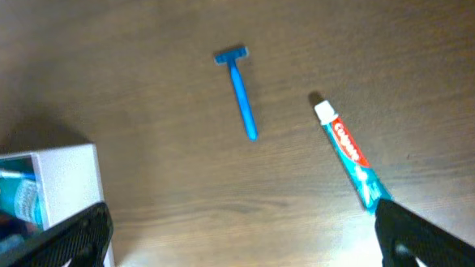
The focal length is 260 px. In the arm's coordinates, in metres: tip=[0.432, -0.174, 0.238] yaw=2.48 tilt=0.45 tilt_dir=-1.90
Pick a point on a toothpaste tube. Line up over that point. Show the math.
Toothpaste tube: at (371, 189)
Going straight down, the gripper lands at: (267, 147)
Offset right in the picture ≈ 0.121 m
Offset up in the picture ≈ -0.044 m
Picture right, in the arm's axes = (cos(yaw), sin(yaw)) = (cos(2.48), sin(2.48)) = (-0.789, 0.614)
Picture up, in the arm's axes = (-sin(yaw), cos(yaw)) = (-0.614, -0.789)
Move = offset right * picture right + offset up * picture up = 0.121 * (-0.789, 0.614) + (-0.044) * (-0.614, -0.789) = (-0.068, 0.109) m
Goal = tip + move = (0.432, -0.174) + (-0.068, 0.109) = (0.364, -0.065) m
Length of the move = sqrt((-0.068)^2 + 0.109^2) = 0.128 m
Already lined up (within 0.02 m)? 0.128 >= 0.02, so no
